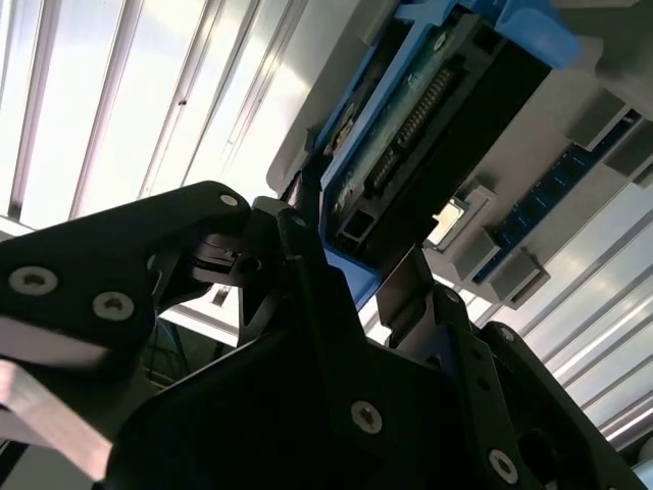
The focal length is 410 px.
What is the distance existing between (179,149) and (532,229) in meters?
0.233

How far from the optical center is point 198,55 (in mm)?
236

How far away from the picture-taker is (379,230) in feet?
0.390

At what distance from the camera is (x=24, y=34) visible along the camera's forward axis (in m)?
0.230

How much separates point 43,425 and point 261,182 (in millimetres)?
222

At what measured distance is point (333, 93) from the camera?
0.239 metres

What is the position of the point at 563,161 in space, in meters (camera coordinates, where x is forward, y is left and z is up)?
(0.250, -0.149, 0.050)

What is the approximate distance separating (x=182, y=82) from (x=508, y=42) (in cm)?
20.4

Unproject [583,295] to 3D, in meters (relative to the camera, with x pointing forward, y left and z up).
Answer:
(0.322, -0.208, -0.043)

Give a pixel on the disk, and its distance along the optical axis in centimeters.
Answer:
(440, 121), 10.6 centimeters

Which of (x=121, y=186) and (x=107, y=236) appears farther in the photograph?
(x=121, y=186)

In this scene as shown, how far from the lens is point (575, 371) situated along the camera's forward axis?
36.5 centimetres

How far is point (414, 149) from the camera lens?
0.365ft

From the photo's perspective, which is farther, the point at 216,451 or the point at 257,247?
the point at 257,247

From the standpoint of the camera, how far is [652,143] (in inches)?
9.21

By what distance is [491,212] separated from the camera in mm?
277

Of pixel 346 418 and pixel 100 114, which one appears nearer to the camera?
pixel 346 418

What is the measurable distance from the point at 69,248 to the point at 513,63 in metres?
0.105
